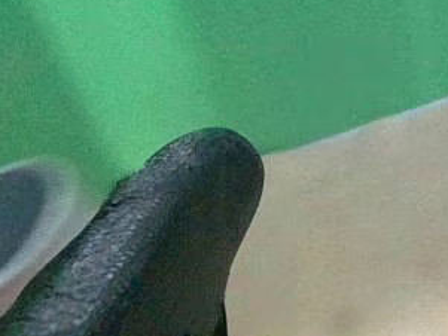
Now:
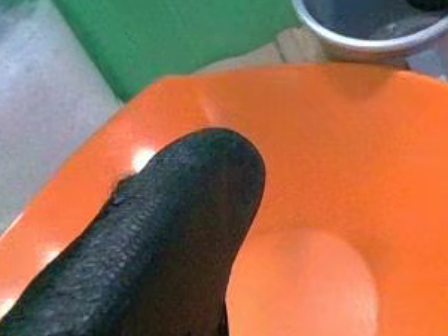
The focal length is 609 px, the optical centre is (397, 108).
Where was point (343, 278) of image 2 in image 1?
out of view
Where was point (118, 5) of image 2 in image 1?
out of view
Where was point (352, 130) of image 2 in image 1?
out of view
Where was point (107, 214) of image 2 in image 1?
on the gripper
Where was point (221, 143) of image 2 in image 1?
on the gripper
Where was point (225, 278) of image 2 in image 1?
on the gripper
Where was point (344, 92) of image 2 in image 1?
out of view
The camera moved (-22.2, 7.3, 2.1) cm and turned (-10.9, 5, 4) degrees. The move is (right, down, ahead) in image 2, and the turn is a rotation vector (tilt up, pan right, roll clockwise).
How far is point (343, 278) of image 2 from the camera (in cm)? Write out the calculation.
Match in image 1: out of view, so can't triangulate
Depth by eye ≈ 23.5 cm
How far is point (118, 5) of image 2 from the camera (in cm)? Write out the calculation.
Match in image 1: out of view, so can't triangulate
Depth by eye ≈ 37.0 cm
